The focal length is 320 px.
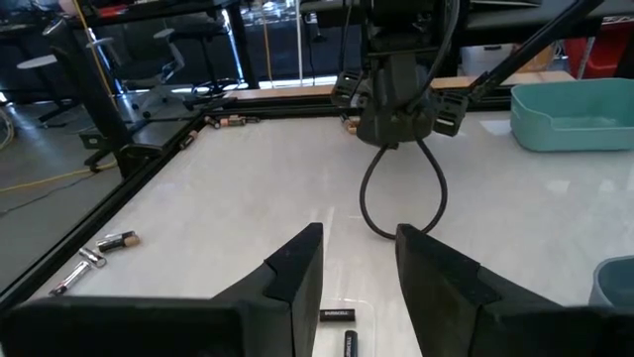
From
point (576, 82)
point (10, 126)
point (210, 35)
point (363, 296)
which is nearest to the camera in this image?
point (363, 296)

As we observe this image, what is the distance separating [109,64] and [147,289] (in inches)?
148.09

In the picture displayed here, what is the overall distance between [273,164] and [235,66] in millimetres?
2996

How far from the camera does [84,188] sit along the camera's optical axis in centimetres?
224.8

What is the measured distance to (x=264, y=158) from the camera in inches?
20.25

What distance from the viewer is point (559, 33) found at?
0.454 m

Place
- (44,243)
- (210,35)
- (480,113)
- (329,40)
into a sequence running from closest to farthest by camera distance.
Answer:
(480,113) → (329,40) → (44,243) → (210,35)

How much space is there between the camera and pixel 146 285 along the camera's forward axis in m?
0.336

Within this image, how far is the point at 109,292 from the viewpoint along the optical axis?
1.100 ft

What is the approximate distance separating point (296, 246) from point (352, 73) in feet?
1.356

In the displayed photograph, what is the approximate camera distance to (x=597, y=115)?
0.462 metres

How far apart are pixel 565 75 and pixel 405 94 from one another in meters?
0.527

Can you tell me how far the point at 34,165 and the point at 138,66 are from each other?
4.240 feet

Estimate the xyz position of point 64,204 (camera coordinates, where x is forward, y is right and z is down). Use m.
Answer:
(2.115, -1.699, 0.153)

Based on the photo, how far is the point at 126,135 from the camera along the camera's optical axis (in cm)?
214.4

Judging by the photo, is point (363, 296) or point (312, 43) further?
point (312, 43)

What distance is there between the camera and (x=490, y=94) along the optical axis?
55.2cm

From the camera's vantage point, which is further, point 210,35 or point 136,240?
point 210,35

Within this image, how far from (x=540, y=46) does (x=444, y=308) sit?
548 millimetres

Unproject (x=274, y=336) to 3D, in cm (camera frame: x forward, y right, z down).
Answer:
(5.1, -0.7, 2.5)

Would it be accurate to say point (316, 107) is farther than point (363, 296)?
Yes

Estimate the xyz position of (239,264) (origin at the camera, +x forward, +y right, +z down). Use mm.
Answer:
(343, -86, 88)

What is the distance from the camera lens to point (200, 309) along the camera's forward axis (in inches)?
1.39
